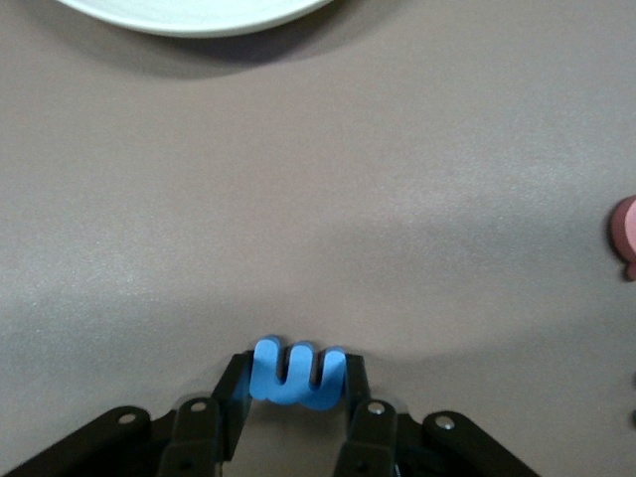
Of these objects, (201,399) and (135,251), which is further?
(135,251)

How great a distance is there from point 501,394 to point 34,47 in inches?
9.63

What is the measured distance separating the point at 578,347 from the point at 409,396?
7.4 centimetres

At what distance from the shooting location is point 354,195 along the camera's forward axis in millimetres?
162

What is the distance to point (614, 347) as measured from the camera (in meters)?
0.161

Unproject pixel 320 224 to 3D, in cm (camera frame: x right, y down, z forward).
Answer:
(0.0, -0.8, 16.1)

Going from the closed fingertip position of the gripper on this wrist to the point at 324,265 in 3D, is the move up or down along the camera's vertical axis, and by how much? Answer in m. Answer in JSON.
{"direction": "up", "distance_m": 0.053}

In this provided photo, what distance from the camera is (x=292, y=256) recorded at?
6.30 inches

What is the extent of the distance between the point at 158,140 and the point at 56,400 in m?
0.114

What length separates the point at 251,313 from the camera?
0.158 metres

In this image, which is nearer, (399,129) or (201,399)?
(201,399)

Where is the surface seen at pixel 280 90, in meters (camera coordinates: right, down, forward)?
(-0.017, -0.065, 0.163)

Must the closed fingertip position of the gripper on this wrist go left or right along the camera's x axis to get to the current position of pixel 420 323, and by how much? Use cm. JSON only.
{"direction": "right", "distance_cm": 5.2}

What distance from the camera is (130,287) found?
158mm

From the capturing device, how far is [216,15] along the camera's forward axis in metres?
0.159

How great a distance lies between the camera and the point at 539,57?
0.547 feet

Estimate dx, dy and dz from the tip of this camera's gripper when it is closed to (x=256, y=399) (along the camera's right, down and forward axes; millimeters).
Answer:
(-16, 2, -8)

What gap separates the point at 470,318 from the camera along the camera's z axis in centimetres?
16.0

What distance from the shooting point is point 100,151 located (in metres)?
0.161

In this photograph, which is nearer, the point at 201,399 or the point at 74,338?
the point at 201,399

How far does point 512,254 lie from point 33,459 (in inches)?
6.75

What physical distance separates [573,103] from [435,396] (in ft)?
0.455

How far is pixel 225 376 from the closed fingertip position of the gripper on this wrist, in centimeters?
3.7

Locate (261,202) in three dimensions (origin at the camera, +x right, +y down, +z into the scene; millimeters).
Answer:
(-25, -17, 161)

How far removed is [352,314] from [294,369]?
0.032 m
